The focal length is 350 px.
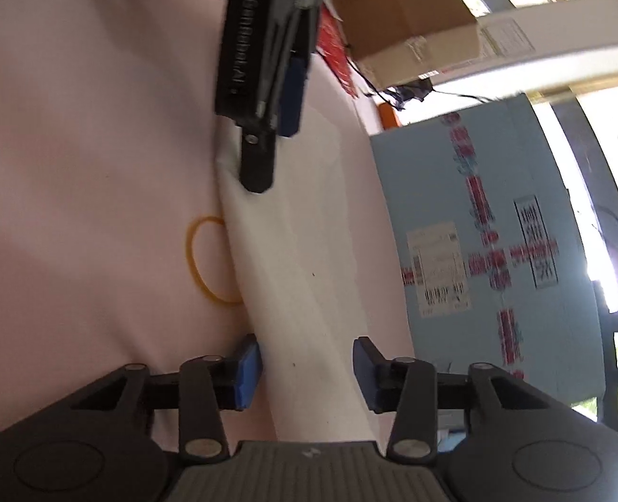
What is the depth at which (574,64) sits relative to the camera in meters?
1.52

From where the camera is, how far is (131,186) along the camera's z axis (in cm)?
12.5

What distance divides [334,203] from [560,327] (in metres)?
0.35

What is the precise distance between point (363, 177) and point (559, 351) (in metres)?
0.36

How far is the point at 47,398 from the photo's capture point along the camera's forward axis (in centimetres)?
7.5

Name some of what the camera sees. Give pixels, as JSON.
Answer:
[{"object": "yellow rubber band", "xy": [208, 260]}]

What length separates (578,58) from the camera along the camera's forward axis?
146.3 centimetres

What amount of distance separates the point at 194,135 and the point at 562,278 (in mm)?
477

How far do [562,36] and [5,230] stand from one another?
2.52 meters

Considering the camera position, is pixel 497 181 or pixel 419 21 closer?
pixel 497 181

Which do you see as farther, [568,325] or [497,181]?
[497,181]

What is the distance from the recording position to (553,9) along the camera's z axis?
4.919 ft

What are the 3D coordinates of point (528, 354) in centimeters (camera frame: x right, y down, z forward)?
(29.9, 13.9, 40.3)

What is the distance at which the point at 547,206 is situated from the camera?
424mm

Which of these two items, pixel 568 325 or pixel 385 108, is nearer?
pixel 568 325

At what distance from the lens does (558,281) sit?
40.2cm

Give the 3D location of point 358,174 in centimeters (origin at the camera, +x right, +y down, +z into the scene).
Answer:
(6.1, -9.6, 43.5)

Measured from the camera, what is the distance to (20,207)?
0.265 feet
